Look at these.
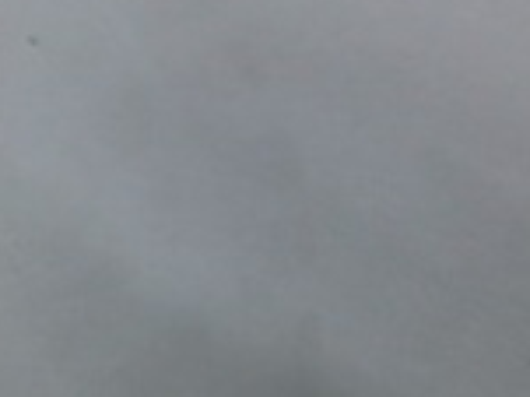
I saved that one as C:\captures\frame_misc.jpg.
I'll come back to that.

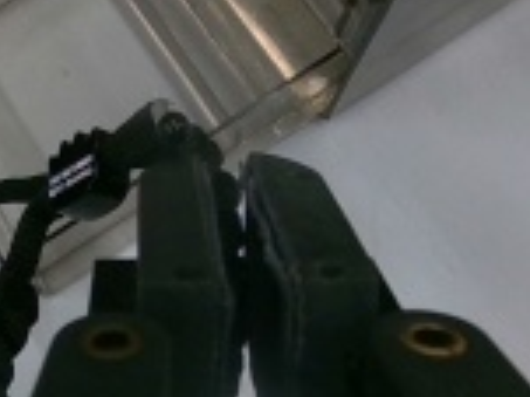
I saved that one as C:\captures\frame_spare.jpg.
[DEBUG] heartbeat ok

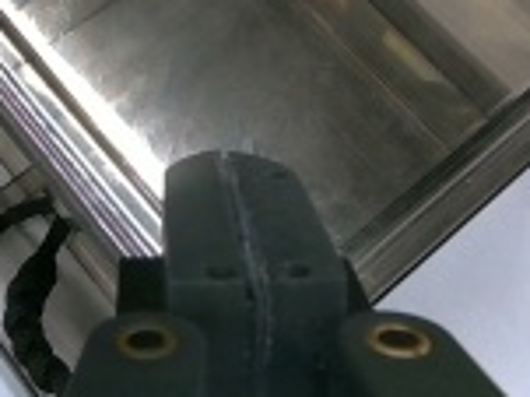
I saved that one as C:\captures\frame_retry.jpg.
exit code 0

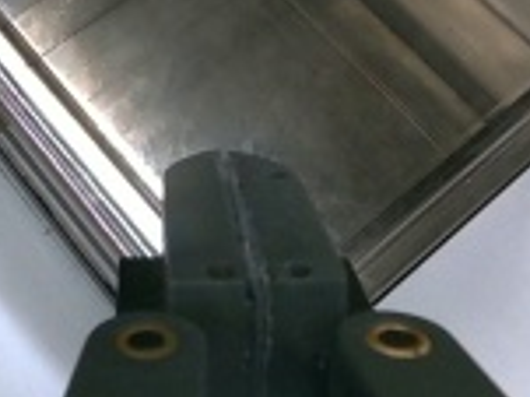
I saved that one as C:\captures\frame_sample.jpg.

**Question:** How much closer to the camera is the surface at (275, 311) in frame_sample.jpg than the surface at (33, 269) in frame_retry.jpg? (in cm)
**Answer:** 12.5 centimeters.

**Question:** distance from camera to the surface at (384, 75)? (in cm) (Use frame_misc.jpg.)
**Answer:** 17.6 centimeters.

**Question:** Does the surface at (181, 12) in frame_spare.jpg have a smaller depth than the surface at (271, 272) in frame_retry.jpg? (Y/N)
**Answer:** N.

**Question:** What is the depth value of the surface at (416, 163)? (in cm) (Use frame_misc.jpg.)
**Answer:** 16.7 centimeters.

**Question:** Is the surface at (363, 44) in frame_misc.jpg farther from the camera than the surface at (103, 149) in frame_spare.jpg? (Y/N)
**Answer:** Y.

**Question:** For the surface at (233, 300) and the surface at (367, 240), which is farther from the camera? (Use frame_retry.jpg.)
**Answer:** The surface at (367, 240).

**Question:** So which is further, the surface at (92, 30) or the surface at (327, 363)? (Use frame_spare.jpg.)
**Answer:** The surface at (92, 30).

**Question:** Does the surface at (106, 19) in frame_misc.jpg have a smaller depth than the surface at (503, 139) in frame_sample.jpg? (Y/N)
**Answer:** N.

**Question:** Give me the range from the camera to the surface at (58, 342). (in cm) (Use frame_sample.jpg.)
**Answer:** 20.7 centimeters.

